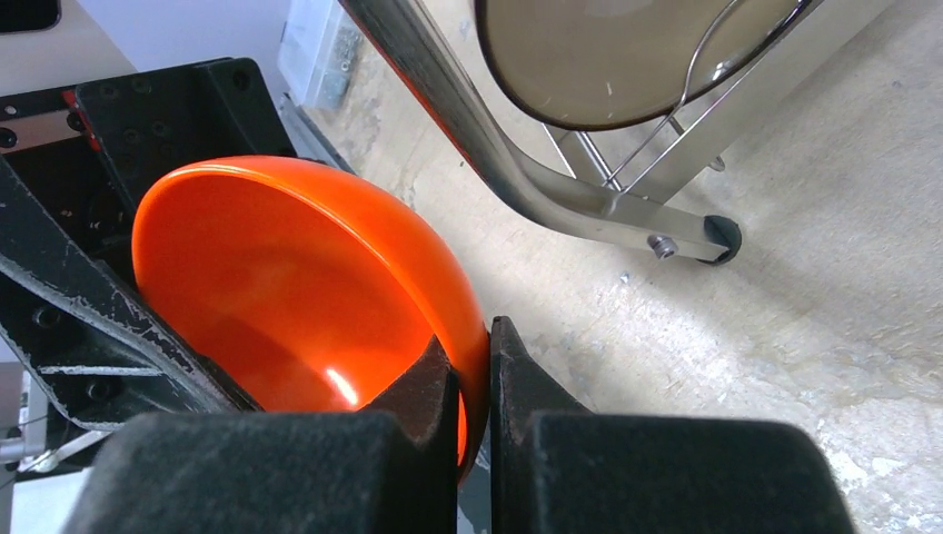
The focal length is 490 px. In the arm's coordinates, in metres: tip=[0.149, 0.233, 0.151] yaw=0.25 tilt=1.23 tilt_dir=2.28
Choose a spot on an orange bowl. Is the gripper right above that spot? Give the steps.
Orange bowl: pixel (303, 278)
Spot straight below the gripper: (701, 324)
Offset right in the picture ≈ -0.040 m
Offset up in the picture ≈ 0.014 m
Picture right, in the arm's axes = (cos(yaw), sin(yaw)) = (cos(0.25), sin(0.25)) = (0.969, 0.247)
Picture up, in the arm's axes = (-sin(yaw), cos(yaw)) = (-0.247, 0.969)
Move = offset right × picture right + offset up × picture up = -0.040 × (0.969, 0.247) + 0.014 × (-0.247, 0.969) = (-0.042, 0.004) m
Target = tip + move = (0.149, 0.233) + (-0.042, 0.004) = (0.107, 0.237) m
Length of the move = √((-0.042)² + 0.004²) = 0.042 m
Lined up (within 0.02 m)? 0.042 ≥ 0.02, so no
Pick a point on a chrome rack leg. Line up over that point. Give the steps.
Chrome rack leg: pixel (558, 200)
Spot straight below the gripper: (701, 324)
Offset right in the picture ≈ 0.027 m (measured in the arm's xy plane; from this camera angle, the point appears left of the landing spot)
Offset up in the picture ≈ 0.034 m
Picture right, in the arm's axes = (cos(yaw), sin(yaw)) = (cos(0.25), sin(0.25)) = (0.969, 0.247)
Picture up, in the arm's axes = (-sin(yaw), cos(yaw)) = (-0.247, 0.969)
Move = offset right × picture right + offset up × picture up = 0.027 × (0.969, 0.247) + 0.034 × (-0.247, 0.969) = (0.018, 0.040) m
Target = tip + move = (0.149, 0.233) + (0.018, 0.040) = (0.167, 0.273) m
Length of the move = √(0.018² + 0.040²) = 0.044 m
Lined up before moving (within 0.02 m)? 0.044 ≥ 0.02, so no
